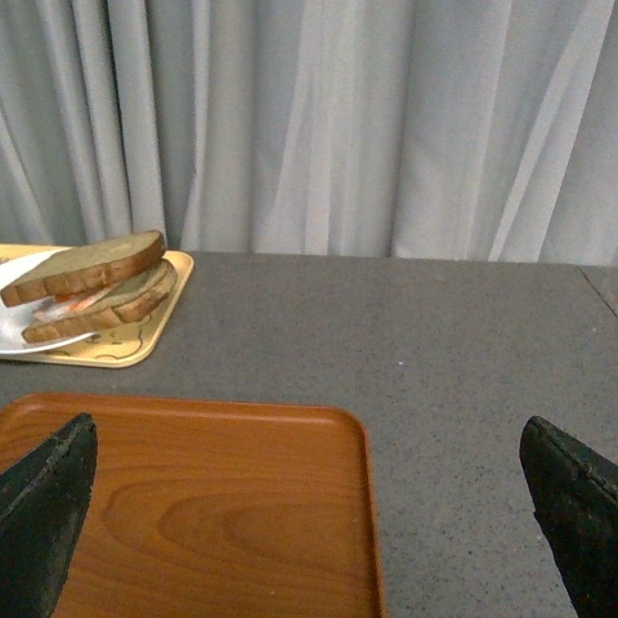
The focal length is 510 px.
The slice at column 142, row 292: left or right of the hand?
Left.

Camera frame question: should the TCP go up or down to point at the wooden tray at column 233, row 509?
Down.

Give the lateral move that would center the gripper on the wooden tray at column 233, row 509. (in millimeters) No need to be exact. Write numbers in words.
Left: thirty-two millimetres.

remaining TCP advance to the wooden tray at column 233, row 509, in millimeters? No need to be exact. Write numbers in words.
One hundred sixty-eight millimetres.

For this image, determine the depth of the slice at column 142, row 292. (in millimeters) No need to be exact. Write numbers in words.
Four hundred seventy-four millimetres.

